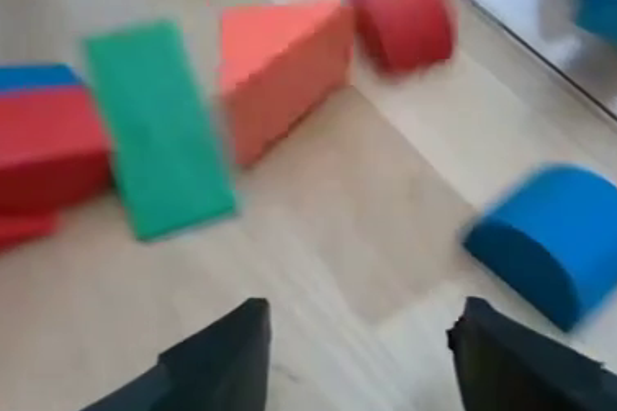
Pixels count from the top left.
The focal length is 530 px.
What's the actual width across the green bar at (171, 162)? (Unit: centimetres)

Close to 3 cm.

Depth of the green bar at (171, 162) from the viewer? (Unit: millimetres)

It's roughly 152 mm from the lens.

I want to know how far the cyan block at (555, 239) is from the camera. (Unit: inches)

It's roughly 5 in from the lens.

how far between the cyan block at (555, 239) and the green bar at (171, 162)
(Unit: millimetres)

I get 104 mm.

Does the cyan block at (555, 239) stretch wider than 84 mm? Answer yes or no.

No

